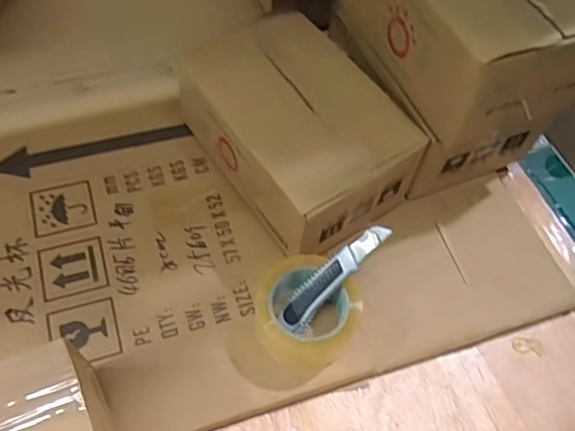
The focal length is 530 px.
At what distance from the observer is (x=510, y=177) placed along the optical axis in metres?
0.714

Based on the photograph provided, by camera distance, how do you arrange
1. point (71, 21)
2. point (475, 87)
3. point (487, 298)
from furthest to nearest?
point (71, 21) > point (487, 298) > point (475, 87)

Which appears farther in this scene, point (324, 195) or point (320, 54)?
point (320, 54)

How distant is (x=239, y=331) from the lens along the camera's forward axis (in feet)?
1.848

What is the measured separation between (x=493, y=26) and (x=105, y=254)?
0.462 metres

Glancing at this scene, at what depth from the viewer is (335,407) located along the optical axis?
1.777 feet

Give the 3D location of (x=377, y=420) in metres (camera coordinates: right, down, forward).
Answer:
(0.093, 0.212, 0.536)

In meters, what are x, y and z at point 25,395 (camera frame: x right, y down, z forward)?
(-0.204, 0.140, 0.401)

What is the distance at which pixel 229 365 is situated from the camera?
0.542m

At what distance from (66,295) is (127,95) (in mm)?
305

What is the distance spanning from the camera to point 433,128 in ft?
1.895

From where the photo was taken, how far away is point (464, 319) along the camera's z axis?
23.65 inches

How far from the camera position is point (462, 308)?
60.6cm

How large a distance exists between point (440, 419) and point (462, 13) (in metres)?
0.399

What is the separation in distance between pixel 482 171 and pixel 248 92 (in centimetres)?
31.1

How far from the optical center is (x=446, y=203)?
26.60 inches

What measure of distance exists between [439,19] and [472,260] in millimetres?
279

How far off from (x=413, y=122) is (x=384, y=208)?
0.122 m

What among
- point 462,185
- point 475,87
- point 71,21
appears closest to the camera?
point 475,87

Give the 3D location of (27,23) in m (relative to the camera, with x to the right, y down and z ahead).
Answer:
(-0.401, -0.296, 0.829)

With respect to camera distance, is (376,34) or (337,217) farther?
(376,34)

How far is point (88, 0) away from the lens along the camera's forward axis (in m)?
0.868
